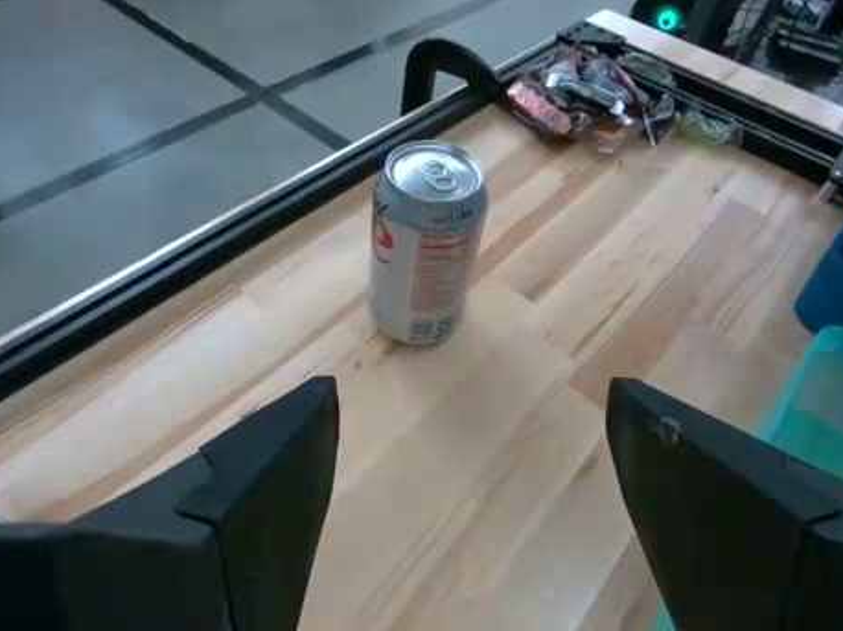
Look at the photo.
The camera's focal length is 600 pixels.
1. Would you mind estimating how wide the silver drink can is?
61 millimeters
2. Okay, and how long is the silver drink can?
130 millimeters
